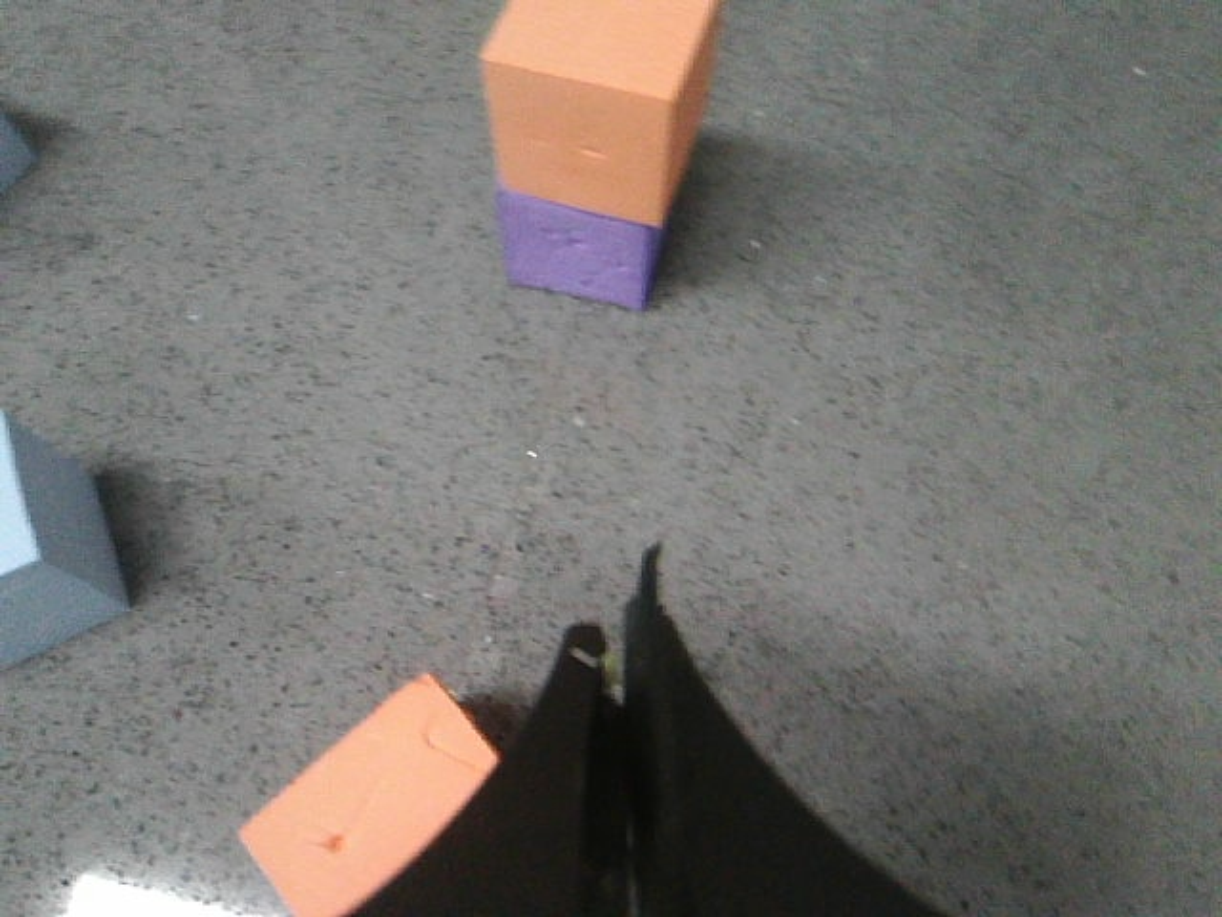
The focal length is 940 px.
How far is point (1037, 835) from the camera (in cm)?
30.6
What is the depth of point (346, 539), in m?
0.350
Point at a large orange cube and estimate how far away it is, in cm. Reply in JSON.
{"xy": [596, 85], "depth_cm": 28.3}
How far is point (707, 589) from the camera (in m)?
0.341
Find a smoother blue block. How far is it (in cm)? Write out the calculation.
Position in the image: (566, 249)
Edges: (502, 234), (654, 272)
Size in pixels = √((654 - 502)² + (272 - 234)²) = 157 px
Physical size ≈ 6.1 cm
Depth = focal length × physical size / size in pixels = 940 × 6.1 / 157 = 36.5 cm
